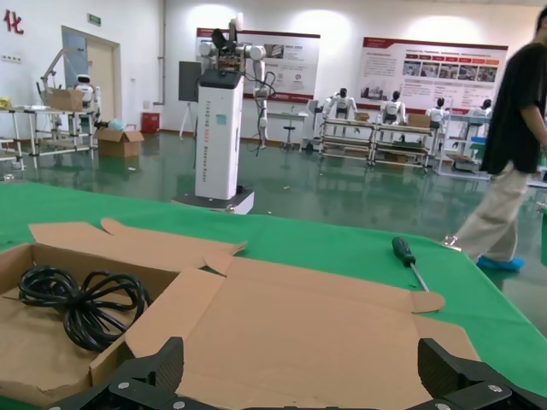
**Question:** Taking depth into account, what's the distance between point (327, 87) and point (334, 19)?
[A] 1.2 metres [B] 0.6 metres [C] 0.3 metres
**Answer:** A

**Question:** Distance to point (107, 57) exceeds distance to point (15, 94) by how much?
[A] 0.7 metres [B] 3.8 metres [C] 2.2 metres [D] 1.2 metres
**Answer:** D

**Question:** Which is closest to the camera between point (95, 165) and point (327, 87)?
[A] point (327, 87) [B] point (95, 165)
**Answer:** B

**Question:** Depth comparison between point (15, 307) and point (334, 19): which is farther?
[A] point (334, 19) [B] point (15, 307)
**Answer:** A

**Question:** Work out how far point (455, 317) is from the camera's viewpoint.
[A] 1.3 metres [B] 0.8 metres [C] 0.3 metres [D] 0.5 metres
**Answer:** D

